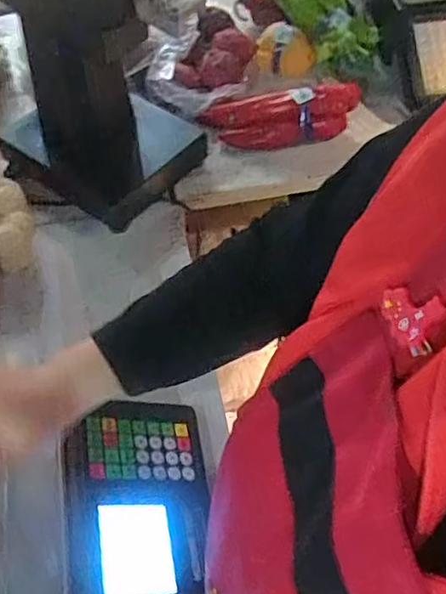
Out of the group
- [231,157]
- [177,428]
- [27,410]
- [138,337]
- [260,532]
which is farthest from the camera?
[231,157]

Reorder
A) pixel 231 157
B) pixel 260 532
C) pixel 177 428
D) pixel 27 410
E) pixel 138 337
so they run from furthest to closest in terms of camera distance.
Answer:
pixel 231 157
pixel 177 428
pixel 138 337
pixel 27 410
pixel 260 532

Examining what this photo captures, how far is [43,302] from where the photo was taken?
84.8cm

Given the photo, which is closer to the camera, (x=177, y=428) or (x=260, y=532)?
(x=260, y=532)

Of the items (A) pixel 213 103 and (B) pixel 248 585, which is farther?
(A) pixel 213 103

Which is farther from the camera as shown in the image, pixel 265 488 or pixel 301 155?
pixel 301 155

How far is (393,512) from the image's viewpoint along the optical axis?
23.9cm

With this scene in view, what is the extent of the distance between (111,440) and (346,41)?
793 millimetres

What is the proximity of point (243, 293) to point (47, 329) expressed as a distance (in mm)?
426

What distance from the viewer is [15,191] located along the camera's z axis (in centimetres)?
85.6

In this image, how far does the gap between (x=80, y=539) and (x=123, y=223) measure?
49.3 cm

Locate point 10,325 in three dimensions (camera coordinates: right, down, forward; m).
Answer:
(-0.286, 0.039, 0.816)

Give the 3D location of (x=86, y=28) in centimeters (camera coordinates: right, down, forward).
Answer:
(-17.0, -33.3, 76.6)

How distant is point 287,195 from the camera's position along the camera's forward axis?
99.5cm

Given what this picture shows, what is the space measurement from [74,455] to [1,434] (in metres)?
0.18

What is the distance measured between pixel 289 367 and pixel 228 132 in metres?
0.71

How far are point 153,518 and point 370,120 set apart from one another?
0.73 m

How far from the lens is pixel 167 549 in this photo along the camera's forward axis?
1.897 ft

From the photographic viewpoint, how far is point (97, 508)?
0.57 m

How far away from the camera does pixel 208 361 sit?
19.75 inches

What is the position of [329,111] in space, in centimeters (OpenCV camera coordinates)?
(17.0, -29.4, 98.2)

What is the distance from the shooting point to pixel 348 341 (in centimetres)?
30.4

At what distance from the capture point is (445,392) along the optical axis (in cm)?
22.2
